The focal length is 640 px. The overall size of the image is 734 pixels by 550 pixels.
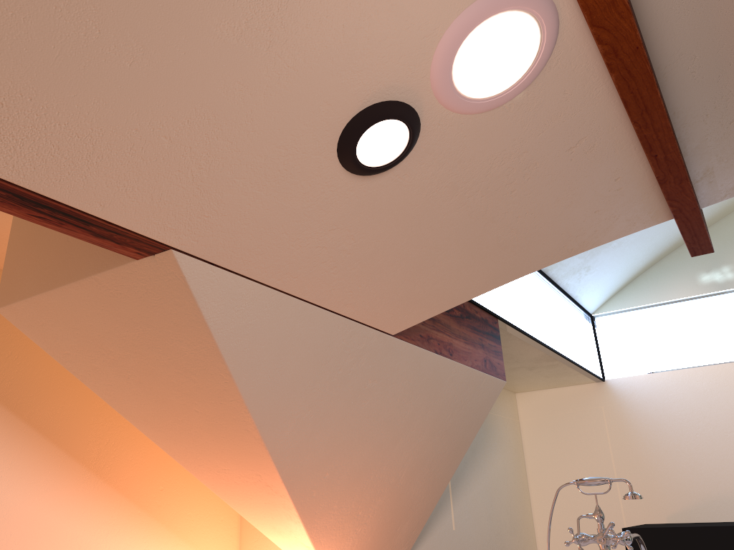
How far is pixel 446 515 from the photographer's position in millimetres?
4190

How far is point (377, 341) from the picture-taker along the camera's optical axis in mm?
2388

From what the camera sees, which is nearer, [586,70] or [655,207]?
[586,70]

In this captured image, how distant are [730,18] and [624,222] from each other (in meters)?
0.90

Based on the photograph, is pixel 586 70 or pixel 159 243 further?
pixel 586 70

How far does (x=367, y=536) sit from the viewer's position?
9.93 ft

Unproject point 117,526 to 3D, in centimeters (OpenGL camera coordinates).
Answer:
(-109, -99, -278)

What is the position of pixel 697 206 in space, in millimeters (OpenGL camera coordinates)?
(1345, 382, -2582)

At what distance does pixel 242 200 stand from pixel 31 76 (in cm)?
55

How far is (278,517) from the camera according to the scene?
2578 millimetres

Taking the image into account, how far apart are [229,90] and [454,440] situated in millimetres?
2344

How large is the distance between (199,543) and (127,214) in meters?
2.21

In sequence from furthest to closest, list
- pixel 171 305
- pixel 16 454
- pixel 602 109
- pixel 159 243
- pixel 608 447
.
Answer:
1. pixel 608 447
2. pixel 16 454
3. pixel 602 109
4. pixel 171 305
5. pixel 159 243

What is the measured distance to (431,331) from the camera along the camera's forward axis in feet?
9.07

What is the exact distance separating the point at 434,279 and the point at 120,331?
41.9 inches

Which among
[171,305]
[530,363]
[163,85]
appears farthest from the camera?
[530,363]

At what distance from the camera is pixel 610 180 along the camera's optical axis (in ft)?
7.53

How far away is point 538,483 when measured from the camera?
5556 millimetres

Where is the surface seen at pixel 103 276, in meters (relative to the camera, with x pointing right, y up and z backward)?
(-0.71, 0.07, -1.72)

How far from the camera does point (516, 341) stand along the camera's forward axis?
4.06 meters

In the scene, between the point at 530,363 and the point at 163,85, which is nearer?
the point at 163,85

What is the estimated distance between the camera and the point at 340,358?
7.44 ft

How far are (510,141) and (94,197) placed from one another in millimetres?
1166
